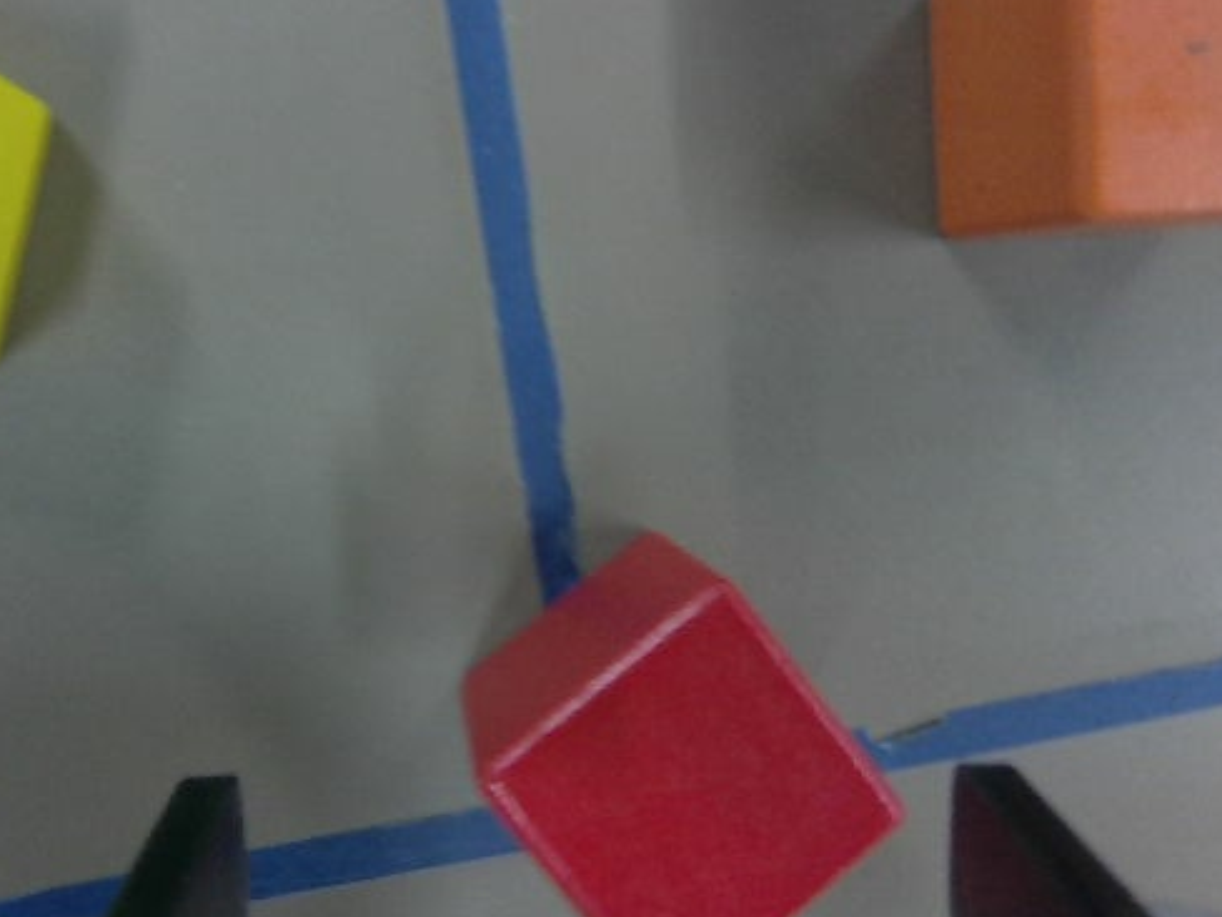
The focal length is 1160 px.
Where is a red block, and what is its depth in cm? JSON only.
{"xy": [667, 762], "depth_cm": 17.3}
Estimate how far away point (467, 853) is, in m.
0.222
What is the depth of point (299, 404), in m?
0.214
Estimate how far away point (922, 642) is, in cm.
22.8
